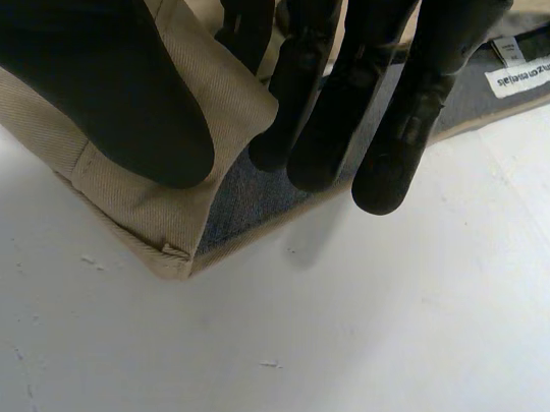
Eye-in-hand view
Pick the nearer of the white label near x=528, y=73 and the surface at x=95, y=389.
surface at x=95, y=389

